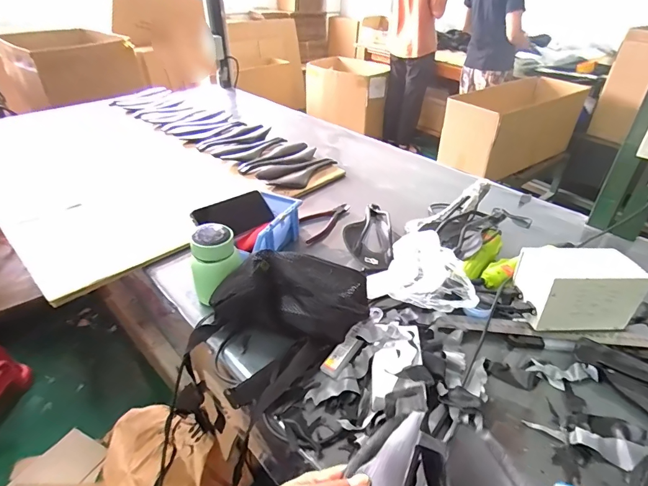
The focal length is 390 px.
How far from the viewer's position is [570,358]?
0.539 meters

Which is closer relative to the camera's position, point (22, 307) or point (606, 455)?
point (606, 455)

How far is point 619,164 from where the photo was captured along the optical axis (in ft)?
2.467

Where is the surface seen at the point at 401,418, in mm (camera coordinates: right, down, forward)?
(74, 167, 367)

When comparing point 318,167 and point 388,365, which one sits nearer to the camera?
point 388,365

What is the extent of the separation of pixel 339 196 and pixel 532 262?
480mm

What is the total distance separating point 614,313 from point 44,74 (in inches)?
112.28

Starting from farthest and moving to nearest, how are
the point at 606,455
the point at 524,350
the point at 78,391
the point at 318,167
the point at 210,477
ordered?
1. the point at 78,391
2. the point at 318,167
3. the point at 210,477
4. the point at 524,350
5. the point at 606,455

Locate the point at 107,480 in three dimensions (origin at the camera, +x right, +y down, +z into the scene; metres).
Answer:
(-0.649, 0.711, 1.186)

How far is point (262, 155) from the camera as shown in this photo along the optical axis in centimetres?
114.0

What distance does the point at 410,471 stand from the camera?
309 mm

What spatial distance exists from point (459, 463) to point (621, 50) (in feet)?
8.992

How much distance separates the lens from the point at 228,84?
1.991 meters

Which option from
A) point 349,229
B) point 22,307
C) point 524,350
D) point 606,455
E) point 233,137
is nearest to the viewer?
point 606,455

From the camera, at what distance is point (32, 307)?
169.3 centimetres

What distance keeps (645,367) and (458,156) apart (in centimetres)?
176.1

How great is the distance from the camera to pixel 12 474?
1.250m

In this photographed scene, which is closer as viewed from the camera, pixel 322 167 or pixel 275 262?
pixel 275 262

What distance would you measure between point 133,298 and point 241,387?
1272mm

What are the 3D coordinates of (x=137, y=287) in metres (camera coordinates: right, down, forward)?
(-0.744, 0.179, 1.587)

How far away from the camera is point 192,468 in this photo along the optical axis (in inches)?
36.74

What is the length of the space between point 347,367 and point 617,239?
0.705 m

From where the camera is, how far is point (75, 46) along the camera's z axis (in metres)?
2.284
